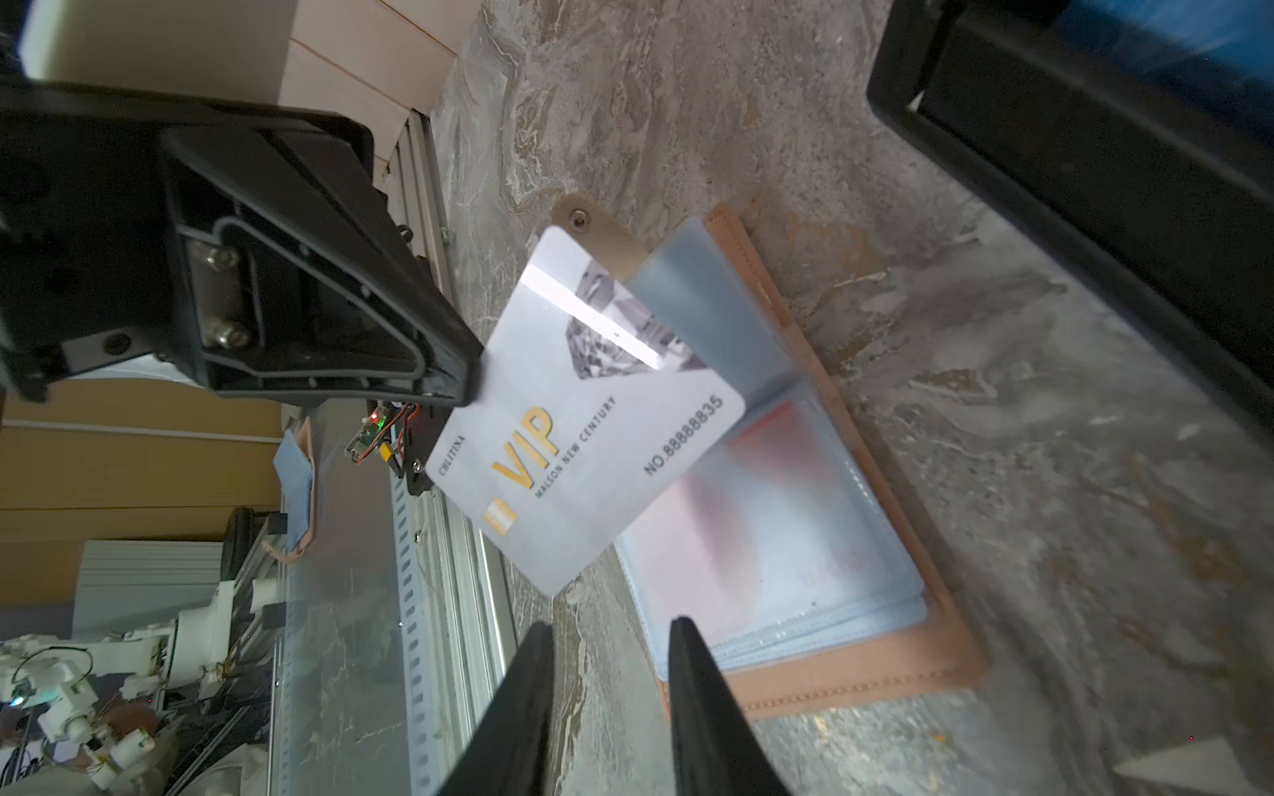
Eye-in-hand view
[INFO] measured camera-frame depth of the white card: 99 mm
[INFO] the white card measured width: 51 mm
